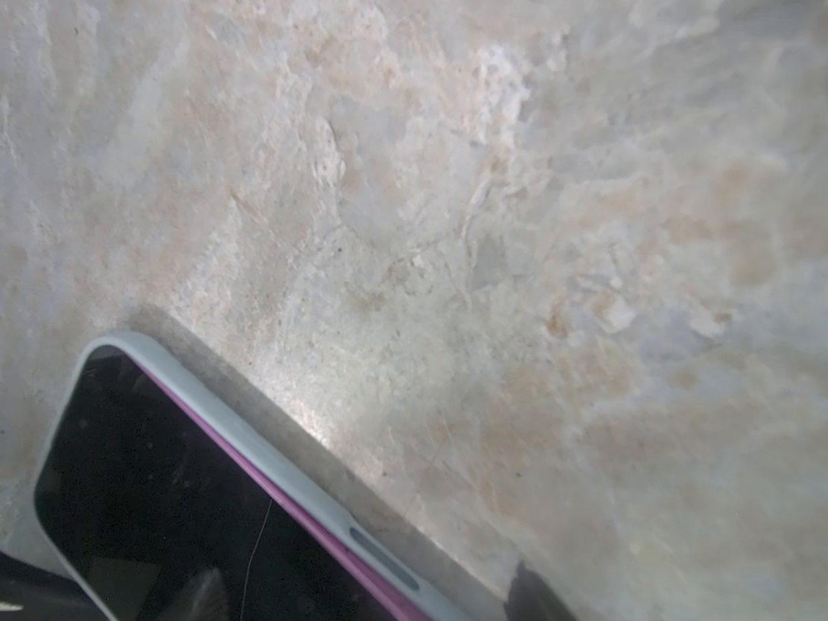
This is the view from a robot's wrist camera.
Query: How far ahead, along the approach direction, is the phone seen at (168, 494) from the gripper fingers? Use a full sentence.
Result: Looking down the gripper's axis, the fingertips are behind the phone seen at (168, 494) by 31 mm.
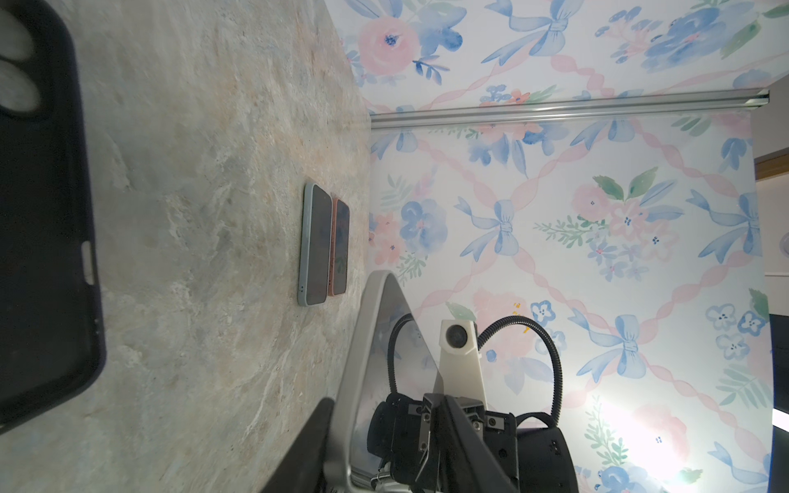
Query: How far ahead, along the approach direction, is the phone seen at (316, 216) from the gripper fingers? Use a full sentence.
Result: Looking down the gripper's axis, the fingertips are behind the phone seen at (316, 216) by 286 mm.
